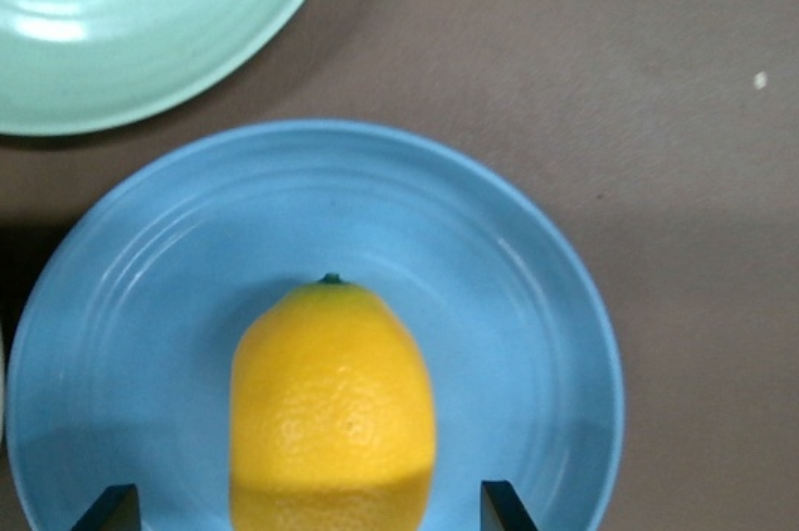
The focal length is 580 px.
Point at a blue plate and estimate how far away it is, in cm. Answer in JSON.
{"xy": [524, 372], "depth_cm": 19.8}
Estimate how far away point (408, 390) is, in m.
0.16
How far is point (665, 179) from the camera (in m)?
0.20
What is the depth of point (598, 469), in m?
0.20
